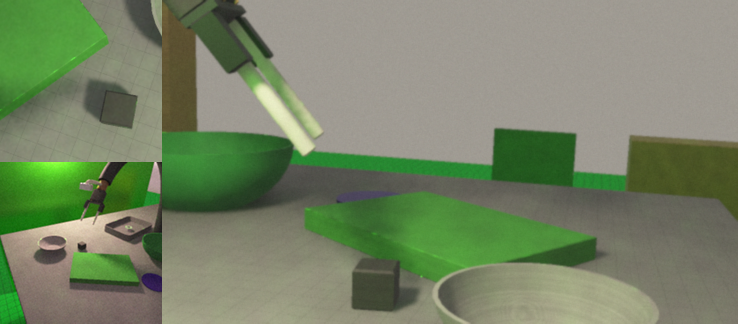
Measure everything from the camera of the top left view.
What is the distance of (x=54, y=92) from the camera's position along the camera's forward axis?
0.891 ft

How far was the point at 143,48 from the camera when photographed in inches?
10.38

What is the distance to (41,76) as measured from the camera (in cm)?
25.5

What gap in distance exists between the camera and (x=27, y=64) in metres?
0.260

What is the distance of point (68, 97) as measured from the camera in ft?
0.878

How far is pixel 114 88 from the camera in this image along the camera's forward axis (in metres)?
0.260
